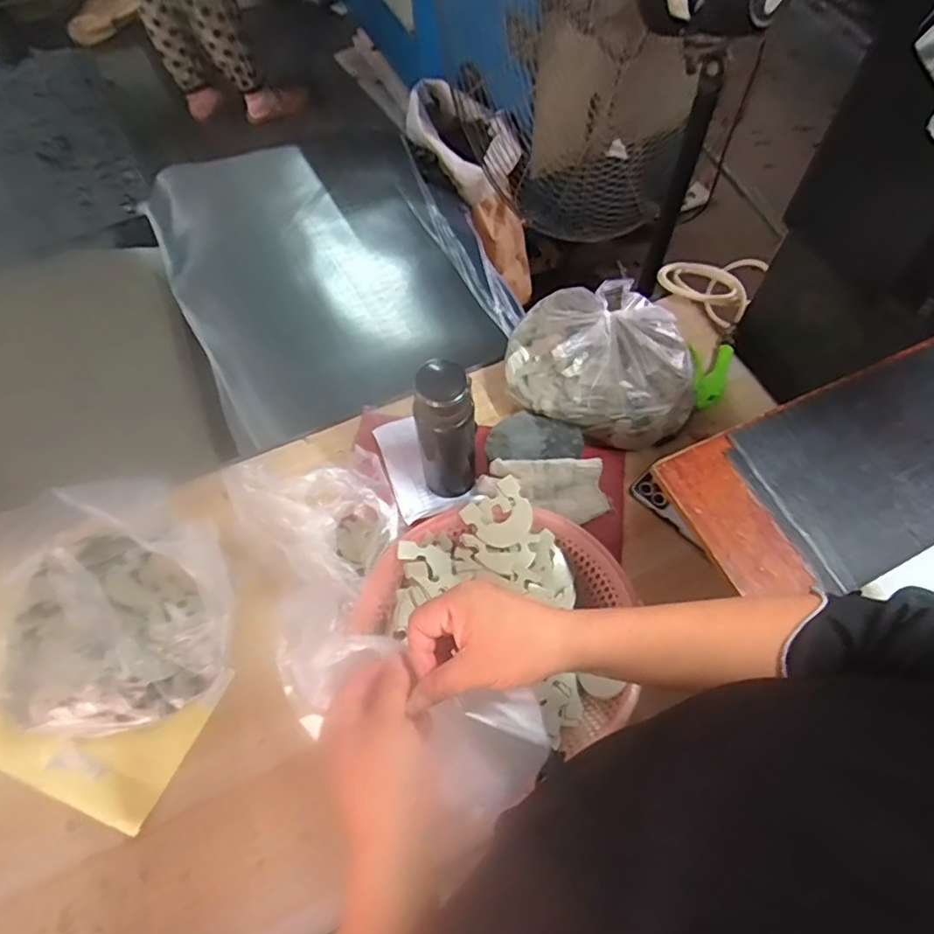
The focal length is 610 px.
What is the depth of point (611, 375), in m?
0.827
